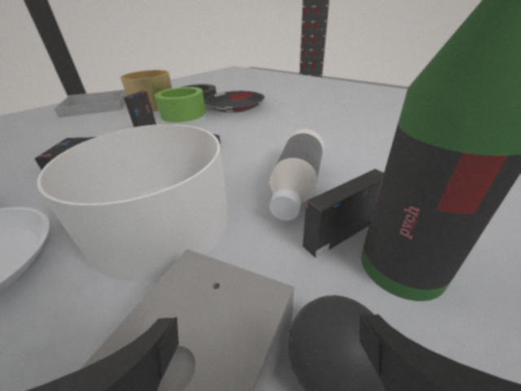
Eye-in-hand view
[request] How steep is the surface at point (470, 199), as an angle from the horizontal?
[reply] 90°
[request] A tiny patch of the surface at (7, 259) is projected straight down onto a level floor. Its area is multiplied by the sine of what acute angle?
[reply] 90°
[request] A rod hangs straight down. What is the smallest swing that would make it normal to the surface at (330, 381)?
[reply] 57°
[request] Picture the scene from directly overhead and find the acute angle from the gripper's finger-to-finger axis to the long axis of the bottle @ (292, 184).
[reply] 74°
